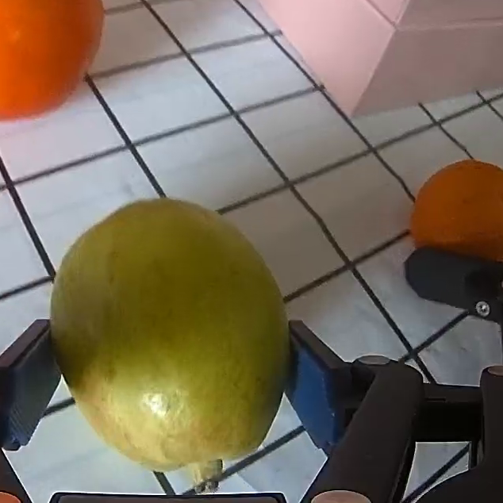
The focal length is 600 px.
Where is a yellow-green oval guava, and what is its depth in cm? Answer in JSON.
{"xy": [167, 336], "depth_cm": 11.3}
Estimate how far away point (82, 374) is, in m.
0.118
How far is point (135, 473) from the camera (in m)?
0.152
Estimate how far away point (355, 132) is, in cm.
24.8
